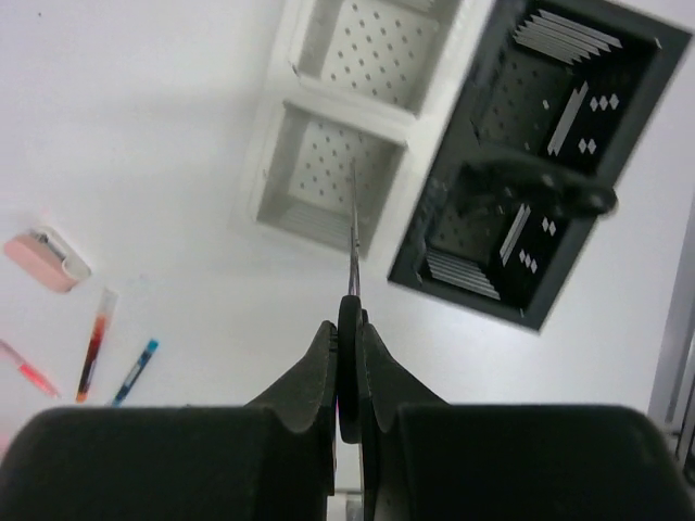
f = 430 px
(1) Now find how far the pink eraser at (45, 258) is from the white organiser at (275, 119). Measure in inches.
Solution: 11.3 in
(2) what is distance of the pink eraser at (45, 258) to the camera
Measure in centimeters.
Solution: 38.7 cm
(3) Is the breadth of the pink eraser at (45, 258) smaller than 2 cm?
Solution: no
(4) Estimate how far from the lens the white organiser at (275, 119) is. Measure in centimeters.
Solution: 24.6 cm
